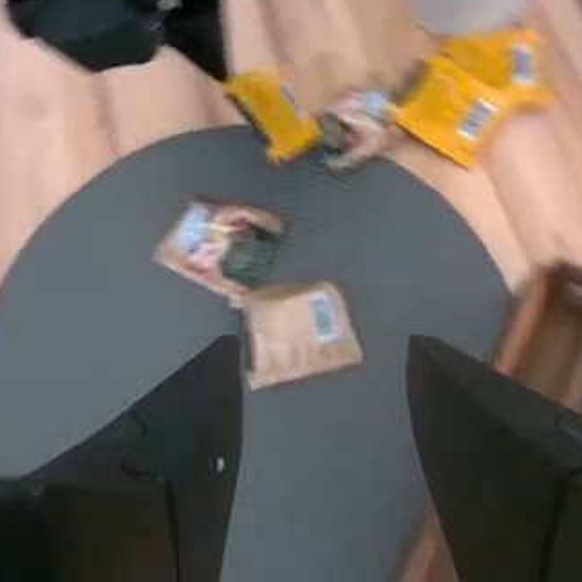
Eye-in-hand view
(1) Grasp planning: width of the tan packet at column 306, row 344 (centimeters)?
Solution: 6.4 cm or so.
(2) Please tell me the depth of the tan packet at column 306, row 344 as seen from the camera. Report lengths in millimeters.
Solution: Roughly 374 mm from the viewpoint.
